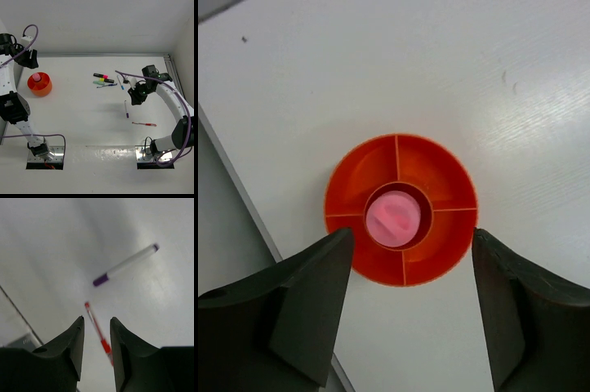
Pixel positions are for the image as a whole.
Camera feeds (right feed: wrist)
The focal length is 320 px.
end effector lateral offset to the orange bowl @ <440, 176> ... 2.6 centimeters right
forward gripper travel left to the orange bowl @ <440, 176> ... 15.0 centimeters
